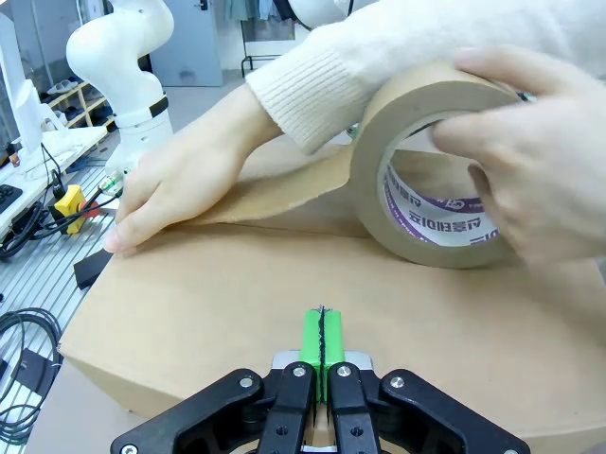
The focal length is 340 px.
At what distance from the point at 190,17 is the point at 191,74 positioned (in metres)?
0.68

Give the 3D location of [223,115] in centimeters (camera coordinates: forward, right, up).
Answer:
(21.0, -5.2, 7.7)

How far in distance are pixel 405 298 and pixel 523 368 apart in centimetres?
7.2

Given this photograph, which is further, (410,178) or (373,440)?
(410,178)

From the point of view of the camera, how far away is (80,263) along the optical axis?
1.759 ft

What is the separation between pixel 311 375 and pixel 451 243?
0.14m

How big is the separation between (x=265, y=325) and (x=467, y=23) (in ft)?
0.72

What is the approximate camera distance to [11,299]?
0.49 meters

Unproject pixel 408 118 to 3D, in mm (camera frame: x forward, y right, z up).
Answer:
(158, 52, 58)

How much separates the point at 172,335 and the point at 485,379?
6.12 inches

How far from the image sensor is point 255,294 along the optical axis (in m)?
0.19

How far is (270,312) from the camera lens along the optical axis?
0.18 m

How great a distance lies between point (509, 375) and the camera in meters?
0.13

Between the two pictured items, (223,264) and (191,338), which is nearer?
(191,338)

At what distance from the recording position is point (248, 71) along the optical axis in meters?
3.80

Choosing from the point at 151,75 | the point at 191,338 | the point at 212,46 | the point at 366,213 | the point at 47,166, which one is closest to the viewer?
the point at 191,338

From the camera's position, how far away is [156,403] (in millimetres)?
169

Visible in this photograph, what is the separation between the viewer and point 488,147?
5.16 inches

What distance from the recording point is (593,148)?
0.10m

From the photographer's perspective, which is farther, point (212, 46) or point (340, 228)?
point (212, 46)

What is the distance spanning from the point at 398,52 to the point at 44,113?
100.4 cm

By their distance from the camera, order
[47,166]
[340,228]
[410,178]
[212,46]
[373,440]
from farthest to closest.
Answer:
1. [212,46]
2. [47,166]
3. [410,178]
4. [340,228]
5. [373,440]

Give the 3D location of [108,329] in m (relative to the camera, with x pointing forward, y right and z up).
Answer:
(0.168, -0.111, -0.054)
